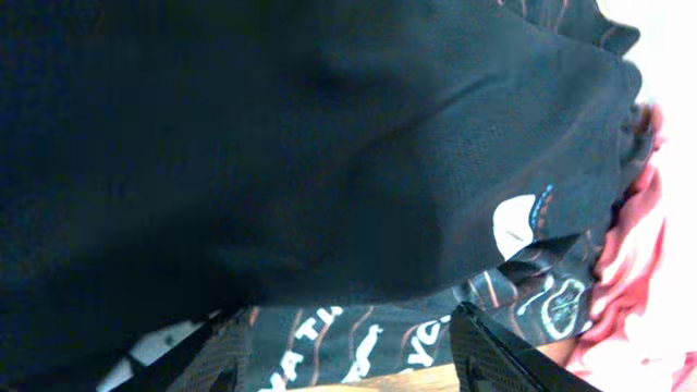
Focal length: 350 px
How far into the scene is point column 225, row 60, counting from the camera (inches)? 3.4
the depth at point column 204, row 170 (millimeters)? 88
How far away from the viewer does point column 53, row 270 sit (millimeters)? 75
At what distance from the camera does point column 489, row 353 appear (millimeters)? 71
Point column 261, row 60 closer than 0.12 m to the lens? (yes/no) Yes.
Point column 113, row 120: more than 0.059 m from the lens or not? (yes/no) Yes.
